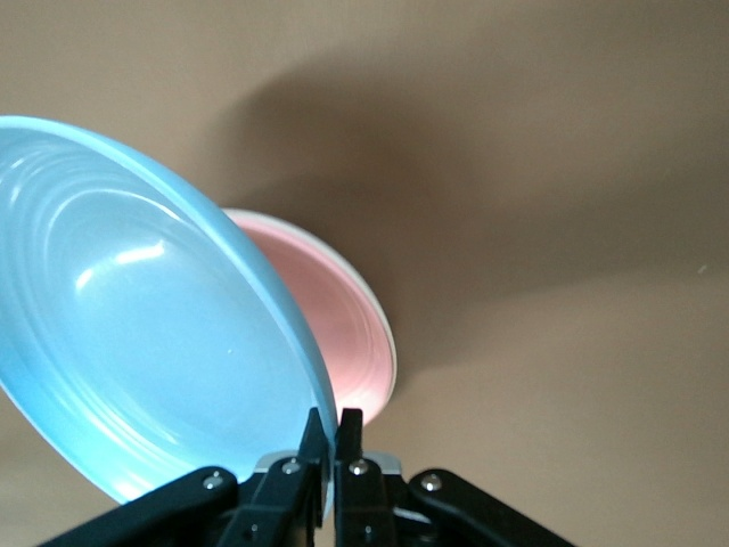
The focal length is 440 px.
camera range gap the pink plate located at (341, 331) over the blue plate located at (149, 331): 8.1cm
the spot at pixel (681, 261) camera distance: 22.2cm
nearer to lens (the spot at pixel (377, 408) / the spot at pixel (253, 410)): The spot at pixel (253, 410)
